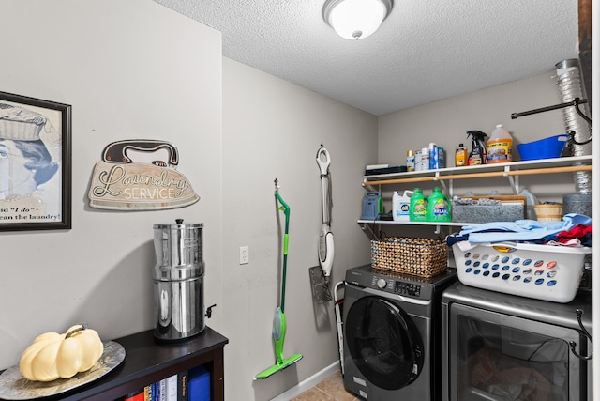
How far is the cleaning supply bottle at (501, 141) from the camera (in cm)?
218.4
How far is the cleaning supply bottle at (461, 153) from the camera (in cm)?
240.6
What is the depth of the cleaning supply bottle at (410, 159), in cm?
268.0
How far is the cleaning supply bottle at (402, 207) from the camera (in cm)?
261.5
